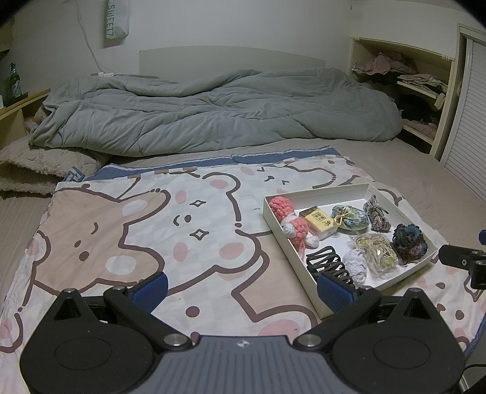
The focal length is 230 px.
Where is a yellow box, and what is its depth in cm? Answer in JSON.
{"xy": [319, 222], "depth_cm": 44.1}
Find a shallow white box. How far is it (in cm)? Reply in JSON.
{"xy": [273, 218], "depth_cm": 43.0}
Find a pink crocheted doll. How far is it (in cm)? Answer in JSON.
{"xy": [291, 224], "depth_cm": 38.0}
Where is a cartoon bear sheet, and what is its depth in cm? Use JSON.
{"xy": [136, 230], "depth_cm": 43.9}
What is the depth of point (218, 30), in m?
0.906
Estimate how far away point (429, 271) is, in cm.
35.9
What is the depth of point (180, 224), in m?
0.453
